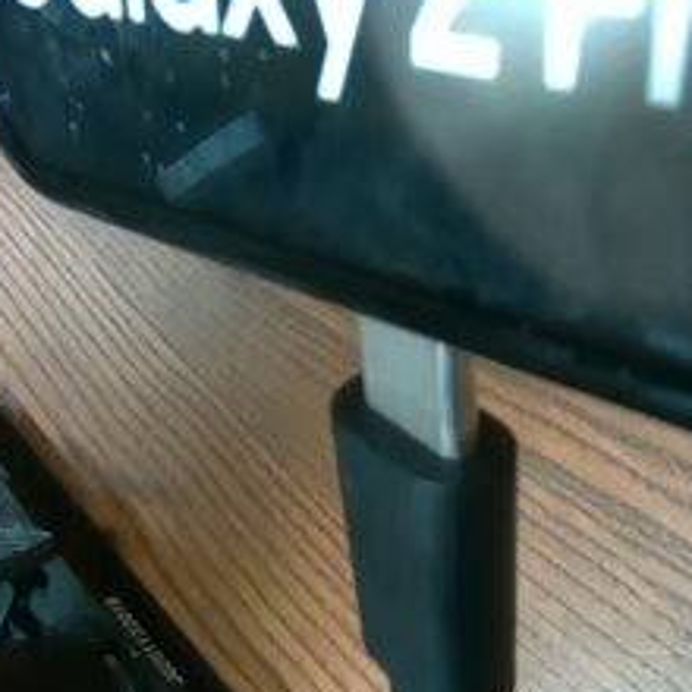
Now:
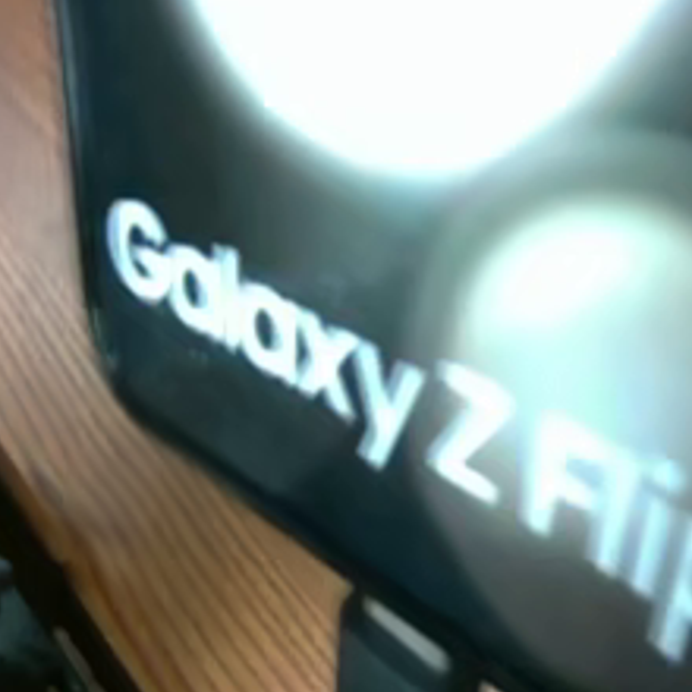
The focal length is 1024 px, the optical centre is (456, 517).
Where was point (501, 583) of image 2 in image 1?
moved
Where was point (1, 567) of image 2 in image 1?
[43, 538]
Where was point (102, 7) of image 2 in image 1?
moved
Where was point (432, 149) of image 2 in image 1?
out of view
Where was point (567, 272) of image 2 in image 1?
out of view
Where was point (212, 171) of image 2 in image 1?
out of view
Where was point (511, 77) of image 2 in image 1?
out of view
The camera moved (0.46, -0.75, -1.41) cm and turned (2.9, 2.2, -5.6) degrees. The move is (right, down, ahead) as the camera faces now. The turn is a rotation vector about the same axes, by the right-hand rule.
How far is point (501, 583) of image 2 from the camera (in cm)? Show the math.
Same point in image 1: it moved, so can't triangulate
Depth by eye ~ 5.5 cm
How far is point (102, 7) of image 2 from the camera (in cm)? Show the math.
Same point in image 1: it moved, so can't triangulate
Depth by eye ~ 6.3 cm
